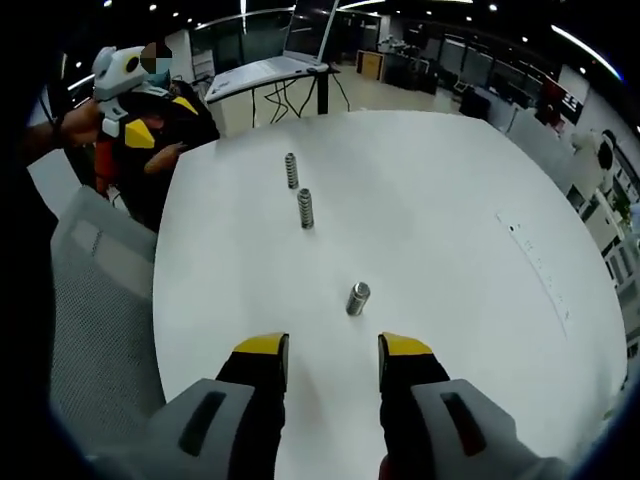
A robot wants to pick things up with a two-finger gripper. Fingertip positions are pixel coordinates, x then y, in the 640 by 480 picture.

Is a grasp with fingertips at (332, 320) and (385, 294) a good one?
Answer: Yes

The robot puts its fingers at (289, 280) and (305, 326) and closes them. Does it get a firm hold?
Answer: No

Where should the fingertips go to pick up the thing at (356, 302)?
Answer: [[330, 304], [383, 299]]

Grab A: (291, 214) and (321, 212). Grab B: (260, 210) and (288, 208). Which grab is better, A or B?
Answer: A

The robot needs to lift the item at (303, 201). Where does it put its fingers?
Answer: [[288, 222], [323, 202]]

